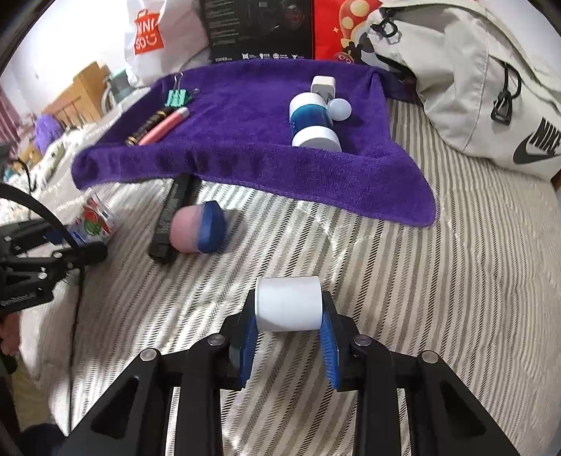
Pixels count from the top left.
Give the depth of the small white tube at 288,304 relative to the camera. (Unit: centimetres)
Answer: 9.9 cm
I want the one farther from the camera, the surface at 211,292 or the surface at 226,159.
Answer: The surface at 226,159
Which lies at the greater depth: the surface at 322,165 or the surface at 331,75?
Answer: The surface at 331,75
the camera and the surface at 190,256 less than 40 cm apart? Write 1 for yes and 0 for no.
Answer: 1
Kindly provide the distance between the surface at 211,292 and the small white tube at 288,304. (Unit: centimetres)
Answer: 6.0 cm
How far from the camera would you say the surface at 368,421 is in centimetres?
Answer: 3.8 cm
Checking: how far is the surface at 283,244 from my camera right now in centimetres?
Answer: 14.8 cm
